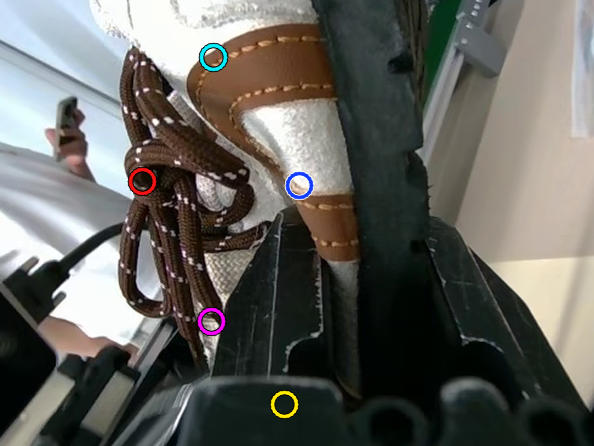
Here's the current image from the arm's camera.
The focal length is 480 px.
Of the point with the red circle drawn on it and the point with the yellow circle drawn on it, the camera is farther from the point with the red circle drawn on it.
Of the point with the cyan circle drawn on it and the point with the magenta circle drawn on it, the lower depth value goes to the point with the cyan circle drawn on it.
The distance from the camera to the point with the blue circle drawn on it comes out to 7 cm.
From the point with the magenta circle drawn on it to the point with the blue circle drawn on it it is 7 cm.
